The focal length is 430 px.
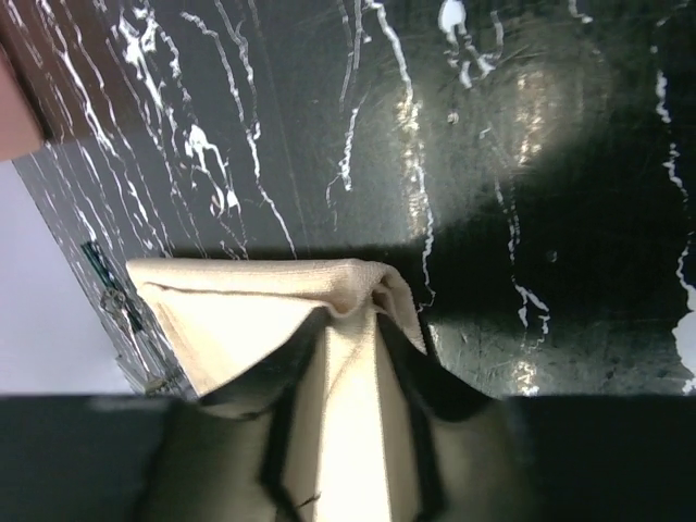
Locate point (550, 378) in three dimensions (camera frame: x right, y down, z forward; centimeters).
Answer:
(5.5, 3.2, 11.8)

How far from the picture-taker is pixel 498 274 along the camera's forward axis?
0.114 meters

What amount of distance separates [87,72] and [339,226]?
7.82 inches

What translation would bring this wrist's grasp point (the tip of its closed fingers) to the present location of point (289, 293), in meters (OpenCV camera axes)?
(-0.025, -0.008, 0.034)

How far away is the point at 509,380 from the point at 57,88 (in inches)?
13.33

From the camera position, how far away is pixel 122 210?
320 mm

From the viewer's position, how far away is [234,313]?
230mm

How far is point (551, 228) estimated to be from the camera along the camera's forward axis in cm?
9.8

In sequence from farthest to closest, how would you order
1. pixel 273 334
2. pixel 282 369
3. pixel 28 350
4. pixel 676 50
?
pixel 28 350, pixel 273 334, pixel 282 369, pixel 676 50

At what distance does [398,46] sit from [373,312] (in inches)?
3.35

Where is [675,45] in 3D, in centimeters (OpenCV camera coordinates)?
(5.3, -3.6, 6.9)

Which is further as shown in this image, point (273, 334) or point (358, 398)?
point (273, 334)

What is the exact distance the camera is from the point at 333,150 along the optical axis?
0.134 metres

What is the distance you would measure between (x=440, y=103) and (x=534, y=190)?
30mm

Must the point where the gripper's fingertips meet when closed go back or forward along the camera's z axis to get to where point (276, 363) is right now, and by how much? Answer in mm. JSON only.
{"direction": "back", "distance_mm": 54}

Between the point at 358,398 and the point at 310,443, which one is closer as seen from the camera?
the point at 310,443

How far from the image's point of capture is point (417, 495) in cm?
6.4

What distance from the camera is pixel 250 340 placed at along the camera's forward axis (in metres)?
0.239

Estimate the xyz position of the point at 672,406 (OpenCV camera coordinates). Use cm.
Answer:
(2.6, 1.1, 3.4)

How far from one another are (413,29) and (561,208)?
5.3cm

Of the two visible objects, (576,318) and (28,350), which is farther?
(28,350)

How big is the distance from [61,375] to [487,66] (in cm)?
85.5

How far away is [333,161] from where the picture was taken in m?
0.137

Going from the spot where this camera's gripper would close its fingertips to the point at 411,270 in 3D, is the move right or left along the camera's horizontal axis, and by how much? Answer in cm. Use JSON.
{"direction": "right", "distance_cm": 2.1}

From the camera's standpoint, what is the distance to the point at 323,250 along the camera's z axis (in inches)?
6.46

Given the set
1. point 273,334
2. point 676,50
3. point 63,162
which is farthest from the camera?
point 63,162

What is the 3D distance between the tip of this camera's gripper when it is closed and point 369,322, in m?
0.010
